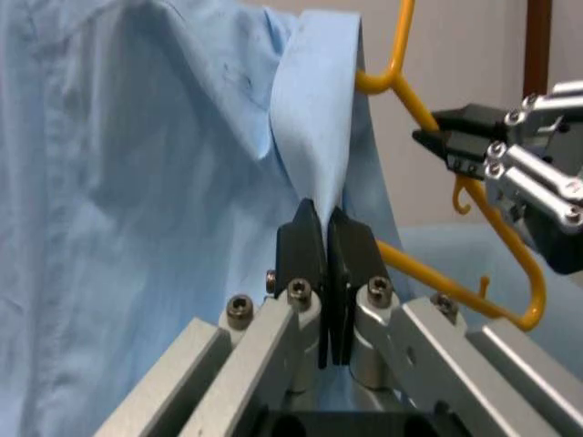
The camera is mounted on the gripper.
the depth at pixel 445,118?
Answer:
23.1 cm.
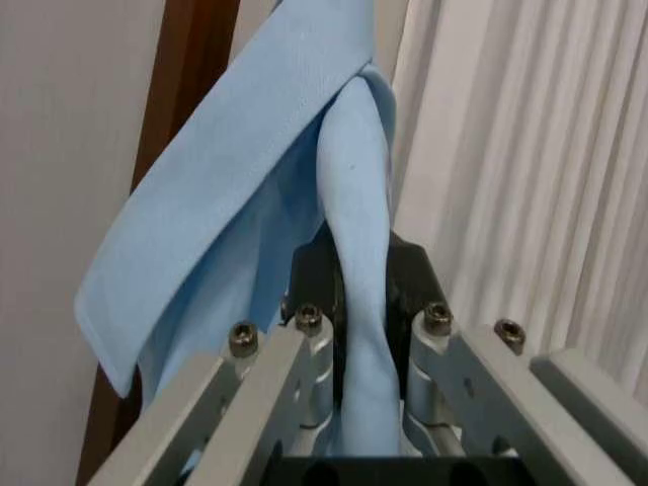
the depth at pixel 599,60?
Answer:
41.5 cm.
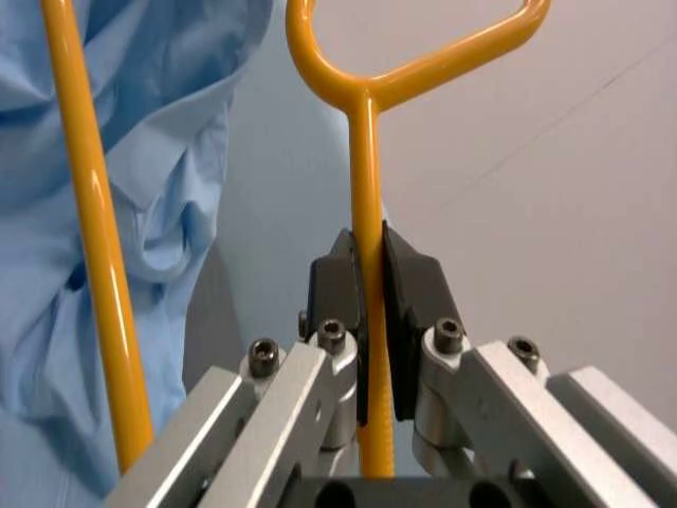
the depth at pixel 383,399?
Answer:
11.9 cm.
